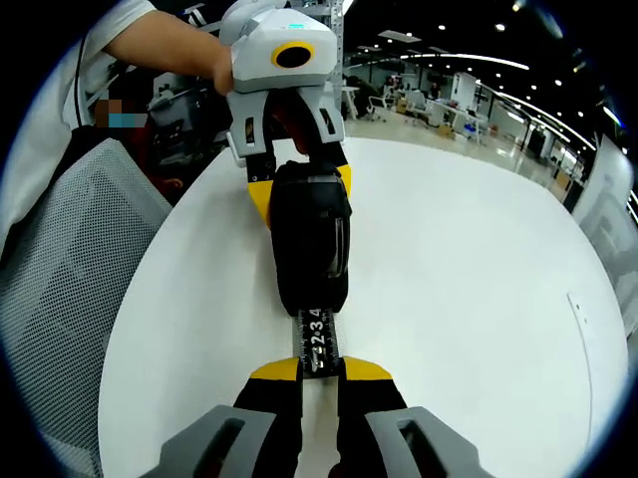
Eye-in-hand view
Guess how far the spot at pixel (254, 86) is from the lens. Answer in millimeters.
About 125 millimeters.
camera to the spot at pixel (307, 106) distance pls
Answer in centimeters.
Around 15 centimeters.
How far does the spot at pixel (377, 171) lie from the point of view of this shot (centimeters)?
Somewhere near 34 centimeters.
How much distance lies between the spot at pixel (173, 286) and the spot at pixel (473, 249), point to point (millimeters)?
Roughly 335 millimeters in a straight line.
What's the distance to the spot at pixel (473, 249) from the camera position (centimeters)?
Approximately 21 centimeters.
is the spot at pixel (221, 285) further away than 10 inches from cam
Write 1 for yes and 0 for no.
0
